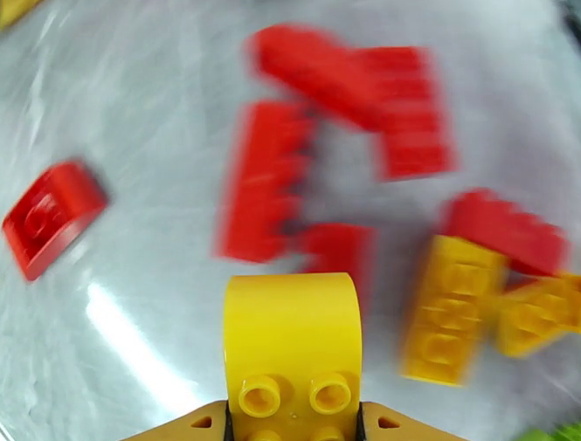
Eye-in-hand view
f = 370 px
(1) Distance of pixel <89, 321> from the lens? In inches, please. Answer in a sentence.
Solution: I'd estimate 6.4 inches.
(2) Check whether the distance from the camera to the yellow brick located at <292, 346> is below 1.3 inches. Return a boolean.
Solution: false
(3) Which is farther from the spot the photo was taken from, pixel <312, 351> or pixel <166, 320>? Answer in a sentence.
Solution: Pixel <166, 320> is farther.
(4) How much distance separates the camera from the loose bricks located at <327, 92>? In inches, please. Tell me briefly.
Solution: Close to 6.0 inches.
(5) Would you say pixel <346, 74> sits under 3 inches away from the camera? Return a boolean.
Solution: false
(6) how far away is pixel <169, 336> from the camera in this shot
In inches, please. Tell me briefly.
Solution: Depth: 6.5 inches.
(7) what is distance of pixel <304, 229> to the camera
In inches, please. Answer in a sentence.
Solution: The camera is 6.7 inches from pixel <304, 229>.
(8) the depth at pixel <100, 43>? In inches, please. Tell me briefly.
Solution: About 6.9 inches.
